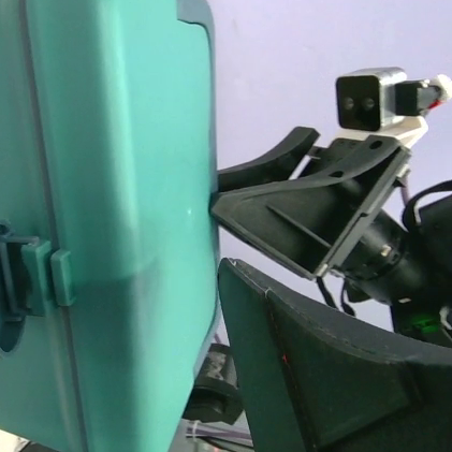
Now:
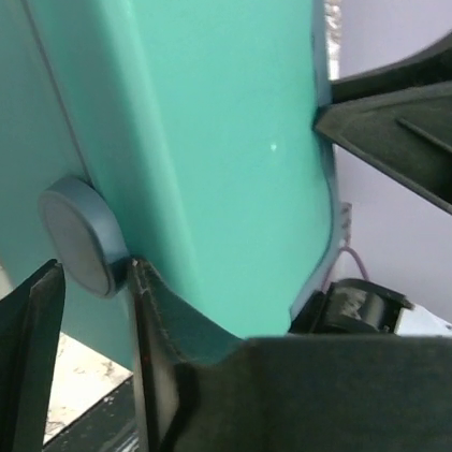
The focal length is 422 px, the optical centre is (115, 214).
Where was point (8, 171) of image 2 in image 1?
out of view
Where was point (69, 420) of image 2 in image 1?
out of view
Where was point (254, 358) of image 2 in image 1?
on the gripper
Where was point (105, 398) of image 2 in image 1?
out of view
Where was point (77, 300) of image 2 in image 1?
hidden
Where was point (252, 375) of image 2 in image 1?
on the gripper
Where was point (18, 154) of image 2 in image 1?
out of view
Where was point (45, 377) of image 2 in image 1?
on the gripper
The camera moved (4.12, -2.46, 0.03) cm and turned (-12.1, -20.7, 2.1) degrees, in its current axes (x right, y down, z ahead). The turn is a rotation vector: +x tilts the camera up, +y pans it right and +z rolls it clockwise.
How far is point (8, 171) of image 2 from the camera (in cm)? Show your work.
In image 1: out of view, so can't triangulate
Estimated depth ≈ 18.3 cm
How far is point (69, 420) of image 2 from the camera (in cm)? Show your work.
In image 1: out of view, so can't triangulate
Estimated depth ≈ 33.0 cm
